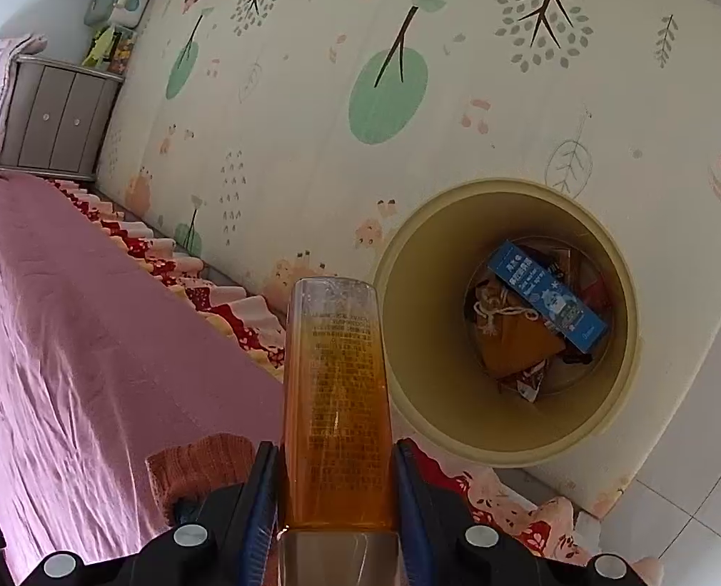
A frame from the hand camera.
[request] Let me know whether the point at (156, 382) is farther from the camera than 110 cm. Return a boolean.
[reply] false
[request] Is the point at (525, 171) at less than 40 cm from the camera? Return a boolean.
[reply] false
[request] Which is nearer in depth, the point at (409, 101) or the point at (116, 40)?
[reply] the point at (409, 101)
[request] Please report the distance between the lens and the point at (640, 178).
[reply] 54.3 cm
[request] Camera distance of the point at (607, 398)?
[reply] 35.1 cm
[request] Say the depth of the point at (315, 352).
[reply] 12.6 cm
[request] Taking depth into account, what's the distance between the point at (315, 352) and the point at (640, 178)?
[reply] 63.1 cm
